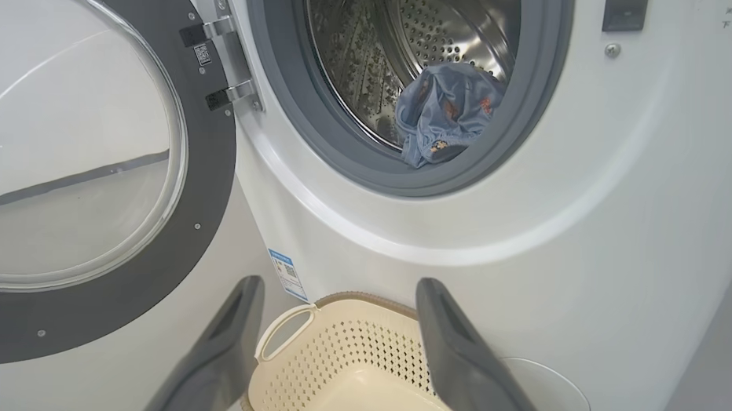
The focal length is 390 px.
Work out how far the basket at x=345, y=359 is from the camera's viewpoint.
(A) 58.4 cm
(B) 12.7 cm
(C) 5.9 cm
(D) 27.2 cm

(A) 58.4 cm

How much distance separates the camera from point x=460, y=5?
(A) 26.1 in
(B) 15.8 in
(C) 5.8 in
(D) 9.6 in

(A) 26.1 in

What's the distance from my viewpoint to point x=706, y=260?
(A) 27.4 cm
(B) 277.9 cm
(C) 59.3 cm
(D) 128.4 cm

(A) 27.4 cm

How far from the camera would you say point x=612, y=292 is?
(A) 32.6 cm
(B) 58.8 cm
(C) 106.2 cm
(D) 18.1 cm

(A) 32.6 cm

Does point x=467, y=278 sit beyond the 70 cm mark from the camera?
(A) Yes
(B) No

(B) No

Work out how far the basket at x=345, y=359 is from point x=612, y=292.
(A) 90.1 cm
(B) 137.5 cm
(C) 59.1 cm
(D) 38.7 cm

(D) 38.7 cm

